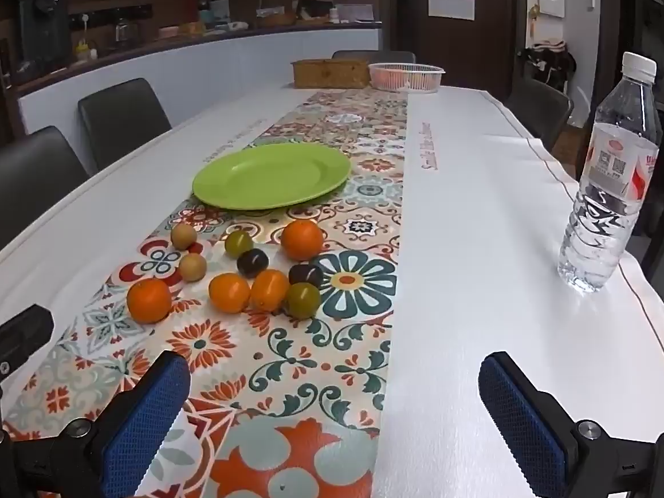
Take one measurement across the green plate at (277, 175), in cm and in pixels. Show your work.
True size ≈ 21.8 cm
Opposite edges: (192, 189), (349, 163)
Apparent size = √((349 − 192)² + (189 − 163)²) = 159 px
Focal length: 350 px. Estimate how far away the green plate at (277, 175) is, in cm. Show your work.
Depth = focal length × true size ÷ apparent size = 350 × 21.8 ÷ 159 = 48.0 cm
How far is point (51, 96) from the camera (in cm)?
79.2
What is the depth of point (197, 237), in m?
0.378
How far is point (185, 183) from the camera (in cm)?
50.9
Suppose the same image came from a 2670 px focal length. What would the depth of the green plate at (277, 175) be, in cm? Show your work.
Depth = focal length × true size ÷ apparent size = 2670 × 21.8 ÷ 159 = 366.1 cm
